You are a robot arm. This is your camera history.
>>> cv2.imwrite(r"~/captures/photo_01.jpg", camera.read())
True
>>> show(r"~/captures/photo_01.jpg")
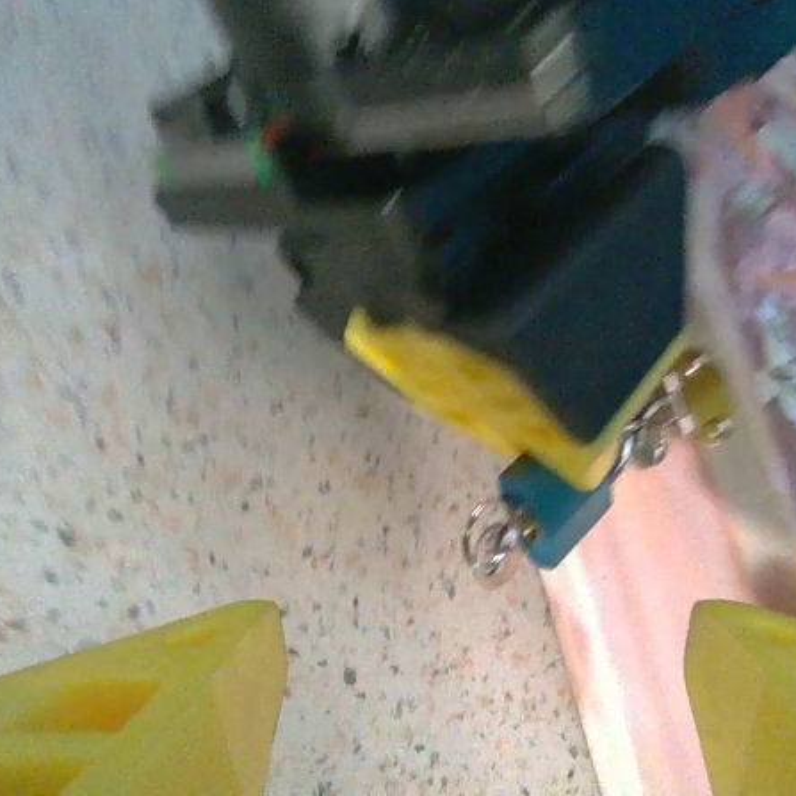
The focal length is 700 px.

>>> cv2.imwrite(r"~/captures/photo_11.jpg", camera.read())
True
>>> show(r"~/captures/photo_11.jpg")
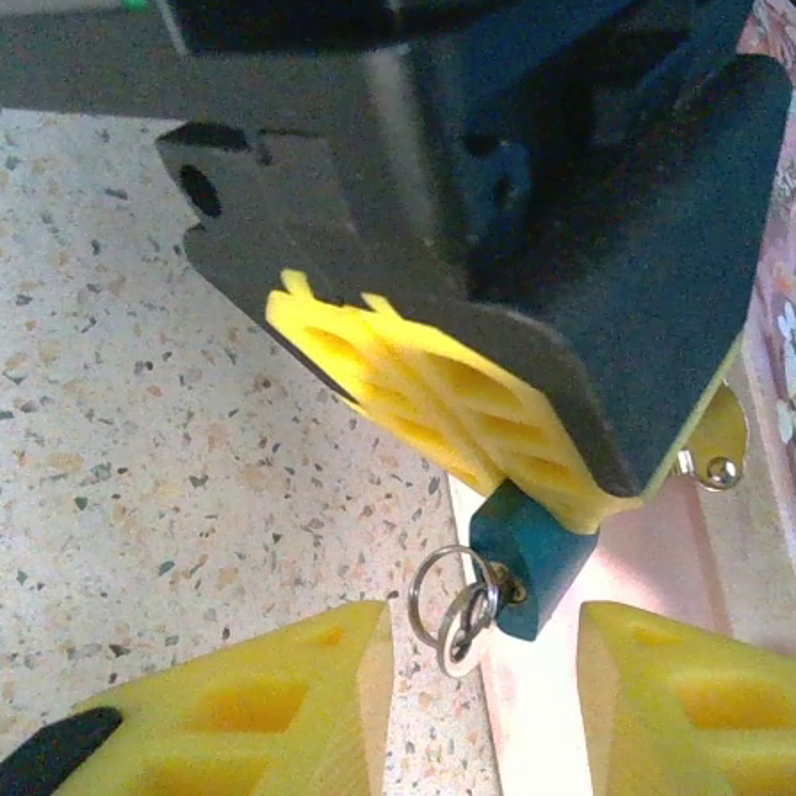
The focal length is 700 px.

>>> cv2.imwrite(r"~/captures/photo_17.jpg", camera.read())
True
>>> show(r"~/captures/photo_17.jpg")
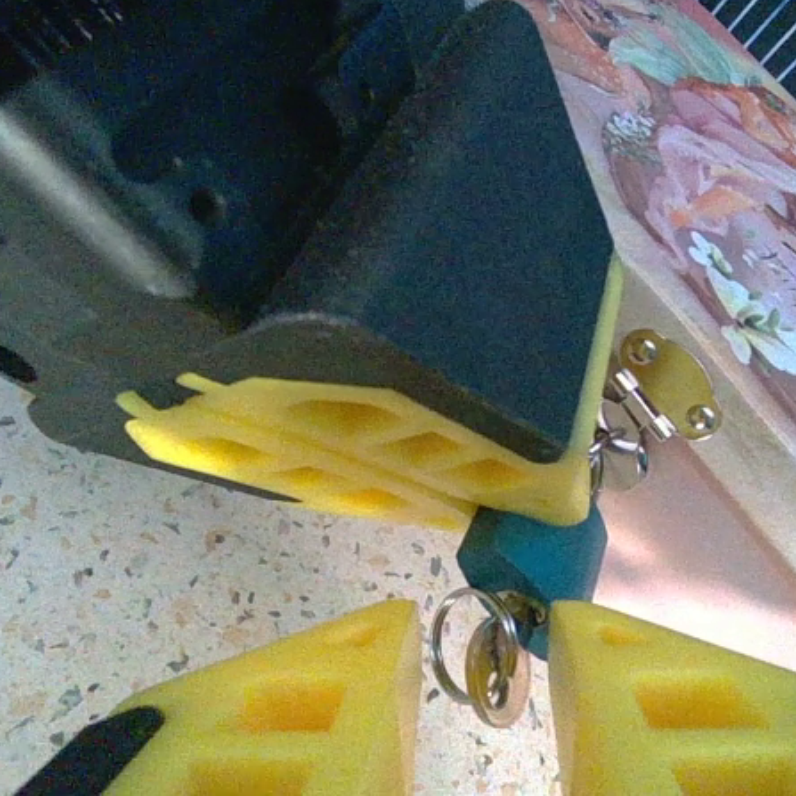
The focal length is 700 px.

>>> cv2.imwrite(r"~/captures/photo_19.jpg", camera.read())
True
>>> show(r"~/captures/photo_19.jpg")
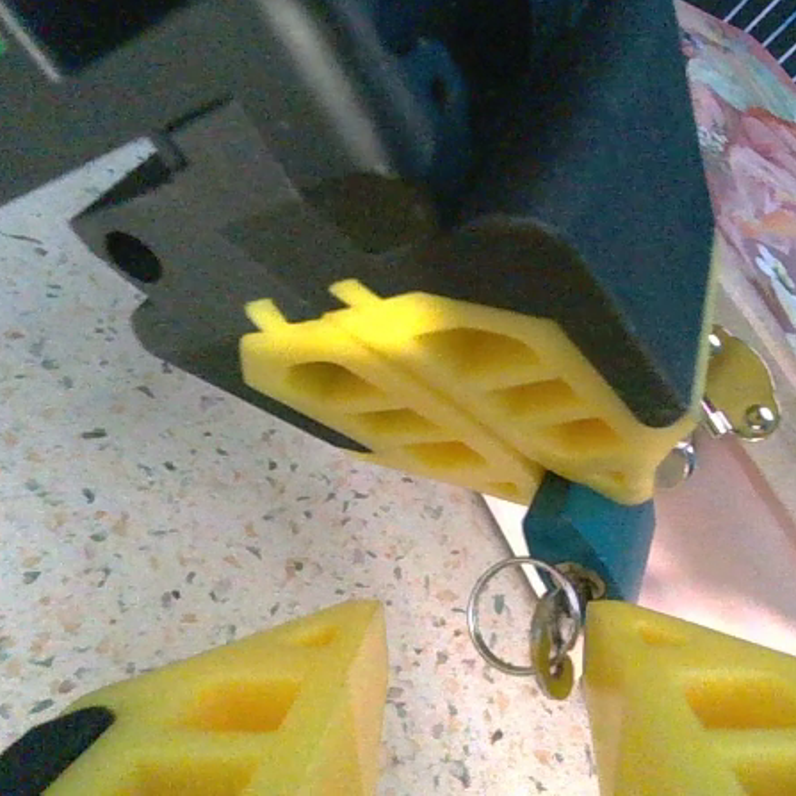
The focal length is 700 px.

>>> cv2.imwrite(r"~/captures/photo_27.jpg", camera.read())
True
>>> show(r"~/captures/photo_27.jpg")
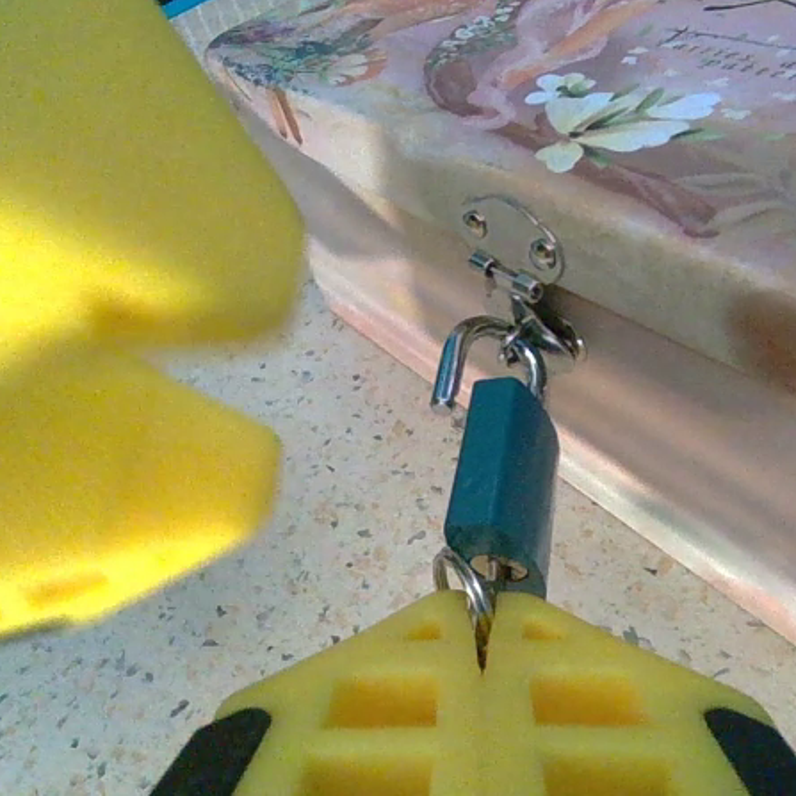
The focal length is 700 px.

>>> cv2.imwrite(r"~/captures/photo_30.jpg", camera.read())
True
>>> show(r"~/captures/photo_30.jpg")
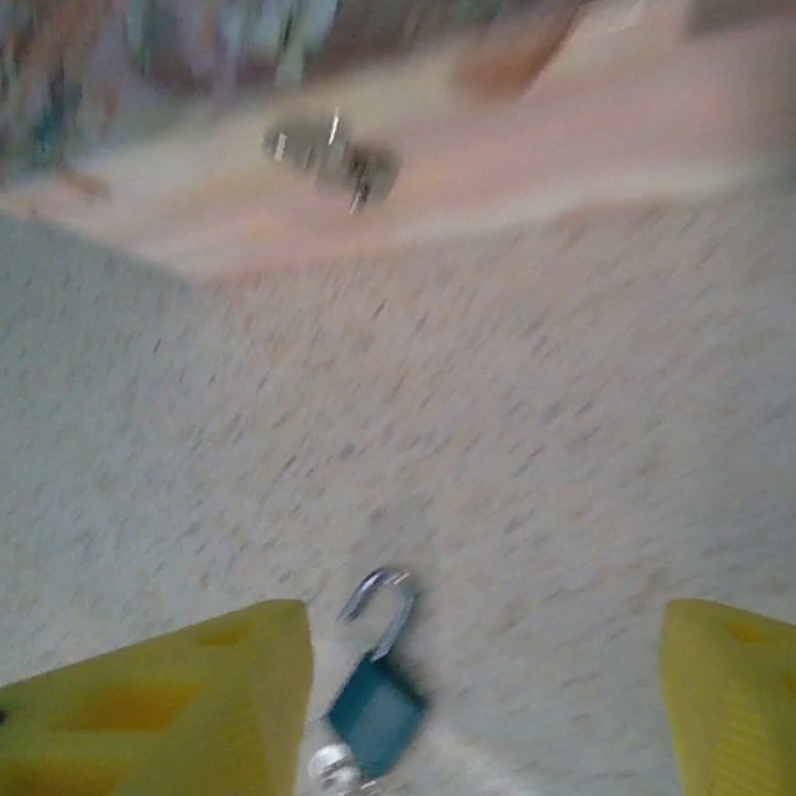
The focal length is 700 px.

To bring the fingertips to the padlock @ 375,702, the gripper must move 30 mm left, 99 mm down and 68 mm forward.
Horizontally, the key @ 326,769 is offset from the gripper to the left.
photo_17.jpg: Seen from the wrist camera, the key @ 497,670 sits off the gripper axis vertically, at 4 mm down.
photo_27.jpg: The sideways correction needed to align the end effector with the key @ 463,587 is 3 mm left.
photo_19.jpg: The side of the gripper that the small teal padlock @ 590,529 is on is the right.
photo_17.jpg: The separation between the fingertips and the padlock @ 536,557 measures 12 mm.
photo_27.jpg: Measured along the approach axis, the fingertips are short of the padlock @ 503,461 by 14 mm.
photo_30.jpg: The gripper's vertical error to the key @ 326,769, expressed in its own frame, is 127 mm down.
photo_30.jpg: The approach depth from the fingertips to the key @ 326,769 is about 66 mm.
